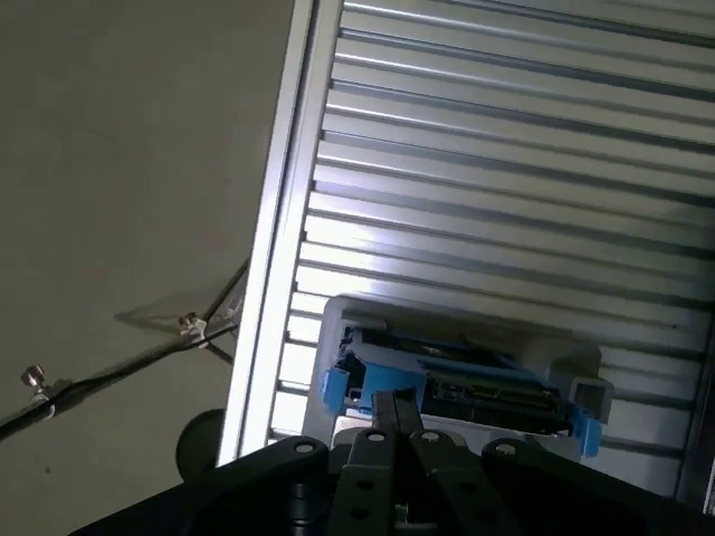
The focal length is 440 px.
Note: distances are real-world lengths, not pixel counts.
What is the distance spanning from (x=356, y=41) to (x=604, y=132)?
0.213m

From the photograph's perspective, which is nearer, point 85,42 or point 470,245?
point 470,245

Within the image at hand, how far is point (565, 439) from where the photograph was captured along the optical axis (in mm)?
195

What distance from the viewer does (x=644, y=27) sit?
13.75 inches

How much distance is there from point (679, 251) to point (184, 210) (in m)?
1.127

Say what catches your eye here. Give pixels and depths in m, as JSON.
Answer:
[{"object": "disk", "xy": [469, 385], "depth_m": 0.198}]

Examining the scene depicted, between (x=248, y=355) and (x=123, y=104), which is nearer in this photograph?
(x=248, y=355)

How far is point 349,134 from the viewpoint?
1.177 feet

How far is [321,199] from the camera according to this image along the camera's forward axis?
1.172ft

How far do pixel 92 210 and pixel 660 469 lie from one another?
4.460ft

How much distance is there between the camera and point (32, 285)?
1239mm

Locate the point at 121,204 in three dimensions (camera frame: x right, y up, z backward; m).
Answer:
(-0.653, 0.191, -1.216)

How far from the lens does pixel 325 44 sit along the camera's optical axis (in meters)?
0.359

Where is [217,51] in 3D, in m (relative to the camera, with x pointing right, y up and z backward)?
(-0.380, 0.605, -1.194)

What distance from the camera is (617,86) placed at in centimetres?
35.0

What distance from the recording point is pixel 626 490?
90 mm

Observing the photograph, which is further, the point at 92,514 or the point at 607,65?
the point at 92,514

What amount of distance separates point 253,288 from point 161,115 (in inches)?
41.86
